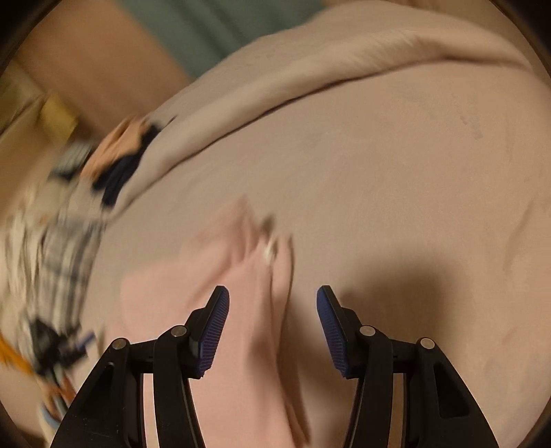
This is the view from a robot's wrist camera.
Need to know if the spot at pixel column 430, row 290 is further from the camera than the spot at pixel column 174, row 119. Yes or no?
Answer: no
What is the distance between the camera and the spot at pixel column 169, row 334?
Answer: 7.4 cm
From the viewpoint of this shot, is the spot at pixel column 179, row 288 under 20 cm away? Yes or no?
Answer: no
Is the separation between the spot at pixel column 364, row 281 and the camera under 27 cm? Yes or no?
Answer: yes
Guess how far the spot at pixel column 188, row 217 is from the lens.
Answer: 30.6 cm
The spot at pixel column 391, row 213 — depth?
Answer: 16.1 cm
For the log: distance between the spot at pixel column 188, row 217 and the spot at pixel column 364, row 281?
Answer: 26.3 cm
